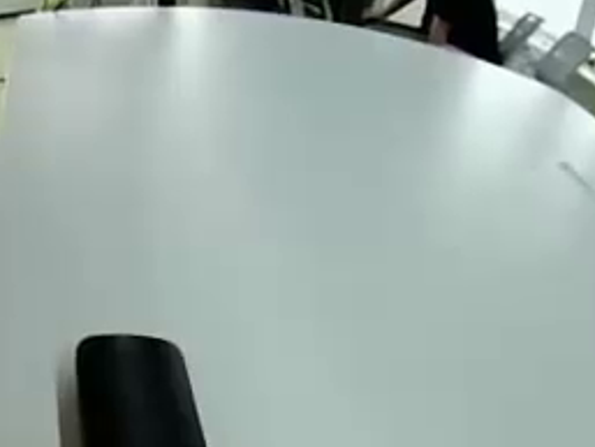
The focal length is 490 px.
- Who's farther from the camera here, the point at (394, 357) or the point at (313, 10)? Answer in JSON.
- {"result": "point at (313, 10)"}
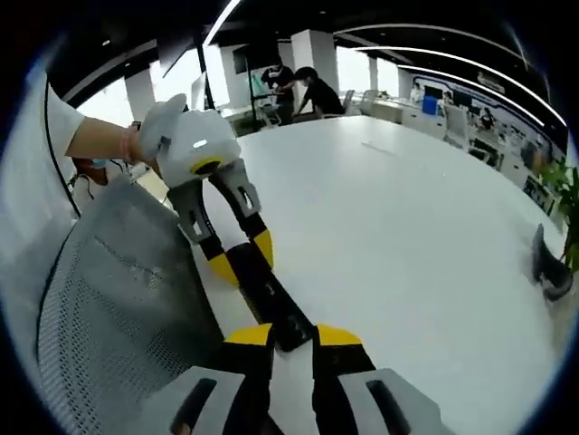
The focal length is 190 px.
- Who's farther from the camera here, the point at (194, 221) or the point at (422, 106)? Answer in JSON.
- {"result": "point at (422, 106)"}
